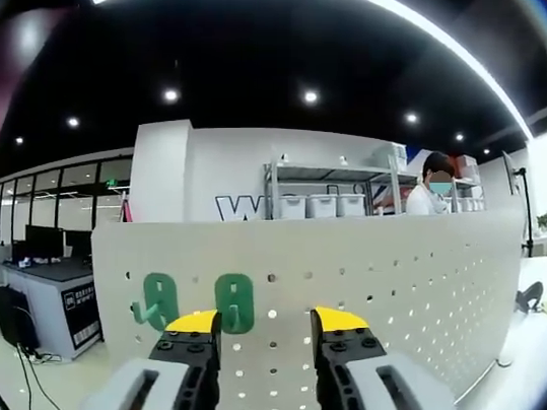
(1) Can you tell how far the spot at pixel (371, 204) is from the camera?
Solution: About 285.8 centimeters
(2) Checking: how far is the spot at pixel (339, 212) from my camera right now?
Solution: About 218.9 centimeters
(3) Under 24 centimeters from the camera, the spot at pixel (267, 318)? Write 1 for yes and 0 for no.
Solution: 1
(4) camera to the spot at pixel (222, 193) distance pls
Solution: About 259.0 centimeters
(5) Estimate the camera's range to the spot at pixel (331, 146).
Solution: About 294.5 centimeters
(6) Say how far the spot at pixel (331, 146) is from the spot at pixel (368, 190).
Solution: About 83.0 centimeters
